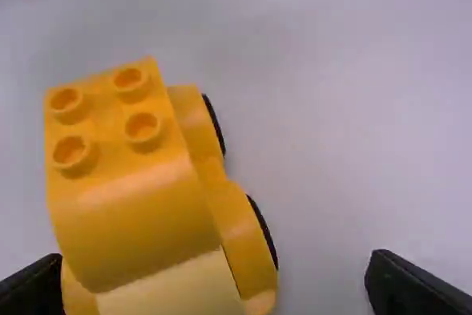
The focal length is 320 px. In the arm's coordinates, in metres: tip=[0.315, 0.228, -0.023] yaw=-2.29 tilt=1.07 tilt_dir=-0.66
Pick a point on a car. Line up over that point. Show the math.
Car: pixel (143, 199)
Going straight down, the gripper lands at: (218, 269)
Gap right in the image ≈ -0.012 m
Gap up in the image ≈ 0.005 m
Image right, in the arm's axes = (cos(yaw), sin(yaw)) = (cos(-2.29), sin(-2.29)) = (-0.659, -0.752)
Image up, in the arm's axes = (-sin(yaw), cos(yaw)) = (0.752, -0.659)
Move = gap right × image right + gap up × image up = -0.012 × (-0.659, -0.752) + 0.005 × (0.752, -0.659) = (0.012, 0.006) m
Goal = tip + move = (0.315, 0.228) + (0.012, 0.006) = (0.327, 0.234) m
Length of the move = √(0.012² + 0.006²) = 0.013 m
Lined up already (within 0.02 m)? 0.013 < 0.02, so yes
